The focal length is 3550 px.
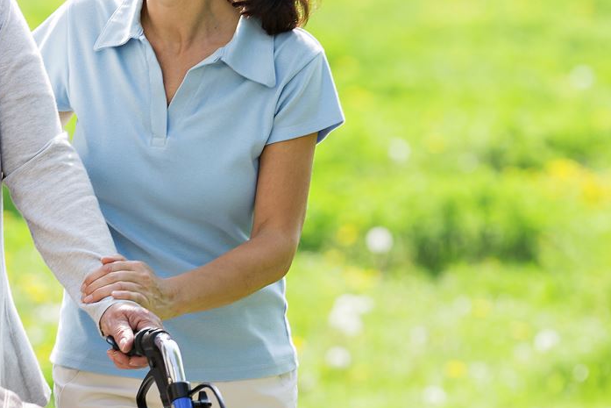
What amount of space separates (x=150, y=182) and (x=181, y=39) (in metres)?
0.35

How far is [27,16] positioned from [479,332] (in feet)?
31.4

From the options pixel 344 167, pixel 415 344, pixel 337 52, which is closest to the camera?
pixel 415 344

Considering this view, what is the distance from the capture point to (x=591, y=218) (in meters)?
17.4

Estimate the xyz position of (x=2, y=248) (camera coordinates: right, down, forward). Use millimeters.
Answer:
(-561, 83, 6566)

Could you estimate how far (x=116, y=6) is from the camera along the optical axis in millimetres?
7480

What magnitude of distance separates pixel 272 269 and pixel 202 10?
616 mm

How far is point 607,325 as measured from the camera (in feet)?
49.9

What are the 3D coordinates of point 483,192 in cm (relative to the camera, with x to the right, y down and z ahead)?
(90, -6, 1790)

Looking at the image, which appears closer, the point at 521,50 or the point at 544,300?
the point at 544,300

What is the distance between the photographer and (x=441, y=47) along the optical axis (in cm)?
2457

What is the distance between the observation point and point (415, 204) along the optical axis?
17832mm

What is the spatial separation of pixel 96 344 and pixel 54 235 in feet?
1.71

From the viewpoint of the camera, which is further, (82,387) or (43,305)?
(43,305)

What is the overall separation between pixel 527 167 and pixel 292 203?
40.7 ft

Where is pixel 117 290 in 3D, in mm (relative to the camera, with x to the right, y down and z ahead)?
(-331, 153, 6266)

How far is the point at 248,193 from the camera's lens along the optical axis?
714 cm

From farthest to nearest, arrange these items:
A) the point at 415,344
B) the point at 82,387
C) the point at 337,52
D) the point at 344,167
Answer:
the point at 337,52
the point at 344,167
the point at 415,344
the point at 82,387

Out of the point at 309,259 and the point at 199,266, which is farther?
the point at 309,259

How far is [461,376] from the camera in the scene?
14.5 metres

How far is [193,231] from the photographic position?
7137 millimetres

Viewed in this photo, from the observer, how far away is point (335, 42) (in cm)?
2411

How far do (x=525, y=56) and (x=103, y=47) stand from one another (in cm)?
1650
